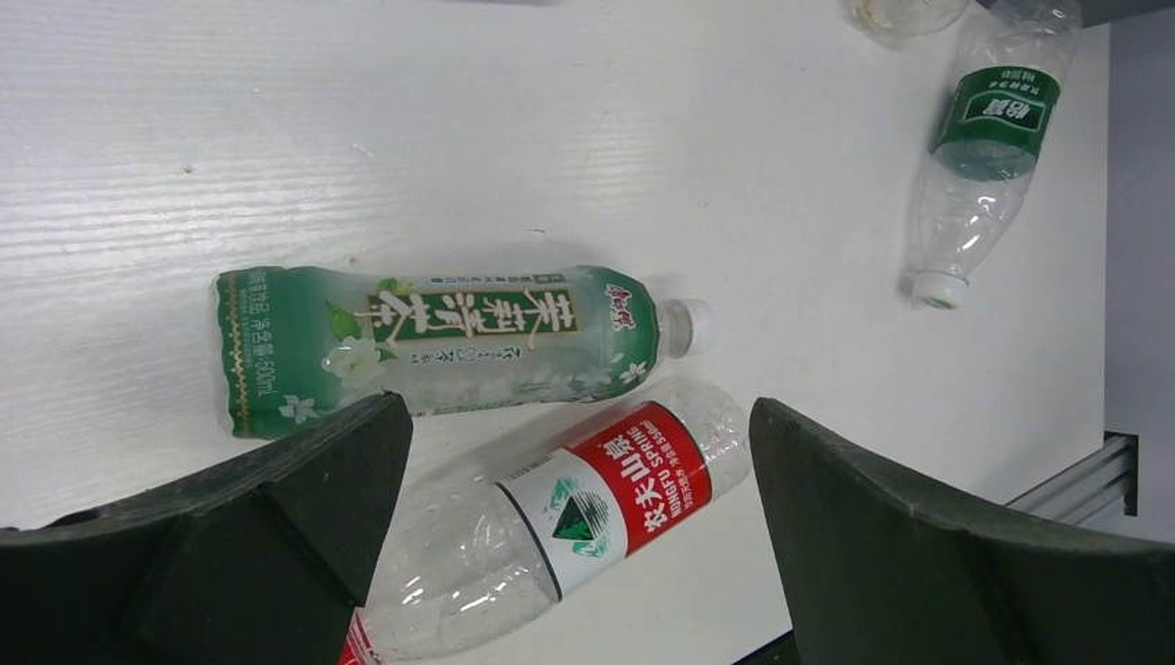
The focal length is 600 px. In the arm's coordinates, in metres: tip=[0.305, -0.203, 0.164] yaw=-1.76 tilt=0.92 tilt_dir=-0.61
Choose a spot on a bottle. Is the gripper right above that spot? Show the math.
Bottle: pixel (1017, 49)
Spot straight below the gripper: (471, 364)
Gap right in the picture ≈ 0.389 m
Gap up in the picture ≈ 0.197 m
Picture right, in the arm's axes = (cos(yaw), sin(yaw)) = (cos(-1.76), sin(-1.76)) = (-0.188, -0.982)
Picture up, in the arm's axes = (-sin(yaw), cos(yaw)) = (0.982, -0.188)
Move = gap right × picture right + gap up × picture up = 0.389 × (-0.188, -0.982) + 0.197 × (0.982, -0.188) = (0.120, -0.419) m
New position = tip + move = (0.305, -0.203) + (0.120, -0.419) = (0.425, -0.622) m
Length of the move = √(0.120² + (-0.419)²) = 0.436 m
Lined up (within 0.02 m)? 0.436 ≥ 0.02, so no
